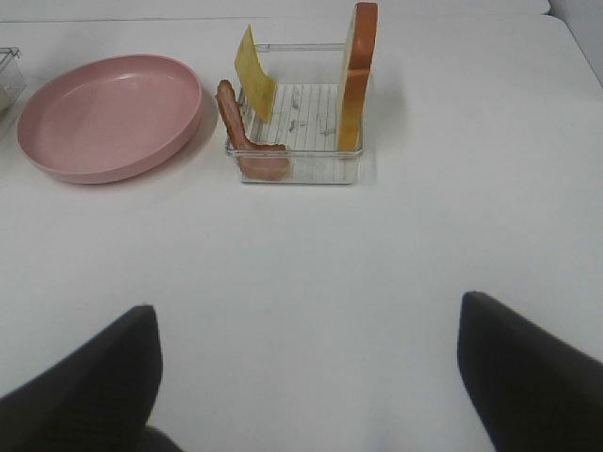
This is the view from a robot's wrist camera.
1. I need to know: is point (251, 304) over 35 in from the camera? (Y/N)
N
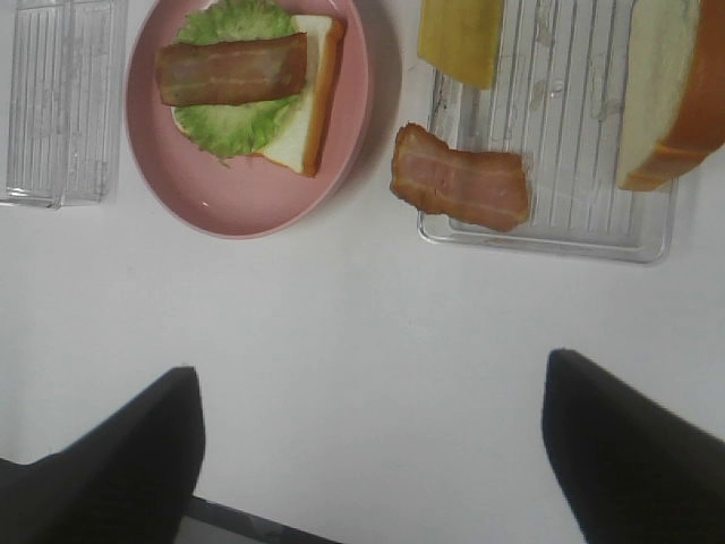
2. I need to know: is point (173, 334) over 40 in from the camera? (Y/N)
N
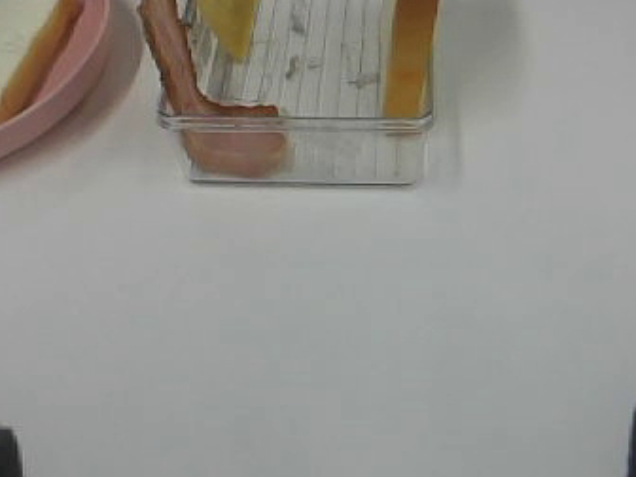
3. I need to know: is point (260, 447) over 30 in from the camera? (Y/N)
N
